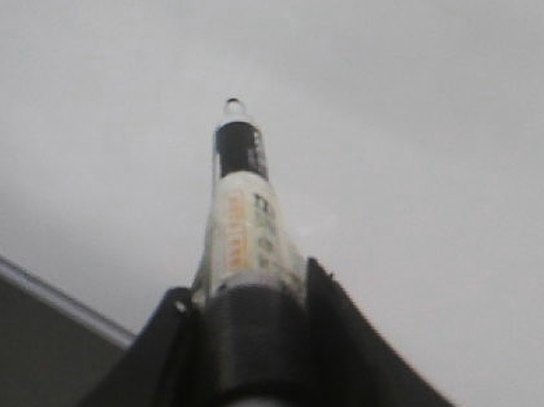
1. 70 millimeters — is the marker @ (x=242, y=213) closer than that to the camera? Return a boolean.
false
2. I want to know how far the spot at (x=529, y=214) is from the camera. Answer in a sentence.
I'd estimate 337 millimeters.
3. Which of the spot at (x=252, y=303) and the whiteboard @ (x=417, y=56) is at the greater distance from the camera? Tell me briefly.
The whiteboard @ (x=417, y=56).
